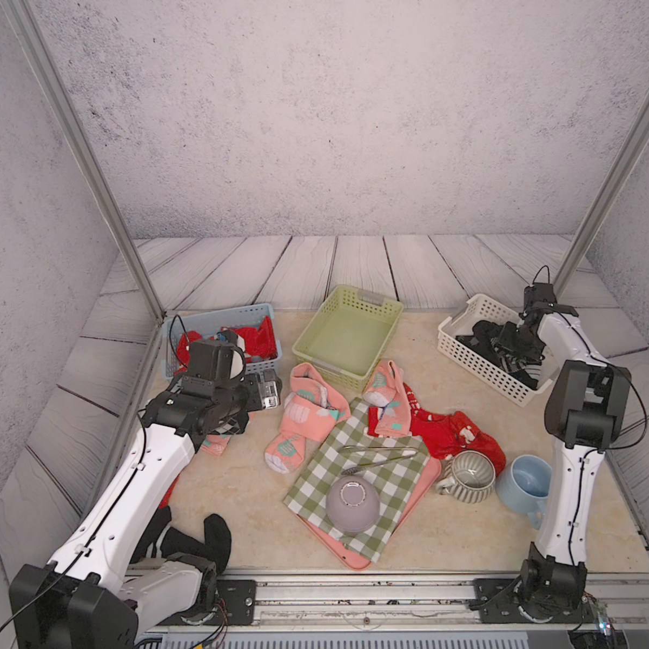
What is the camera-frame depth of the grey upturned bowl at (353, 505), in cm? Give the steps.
Actual size ≈ 11.5 cm
Opposite edges: (325, 505), (381, 505)
Size in the image = 381 − 325 = 56 px
Focal length ≈ 410 px
Distance = focal length × actual size ÷ size in the image = 410 × 11.5 ÷ 56 = 84.2 cm
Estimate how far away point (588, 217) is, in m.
1.021
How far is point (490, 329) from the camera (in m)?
1.047
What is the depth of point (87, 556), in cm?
40.6
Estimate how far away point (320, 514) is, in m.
0.843
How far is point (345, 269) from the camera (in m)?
1.165
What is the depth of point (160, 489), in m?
0.480
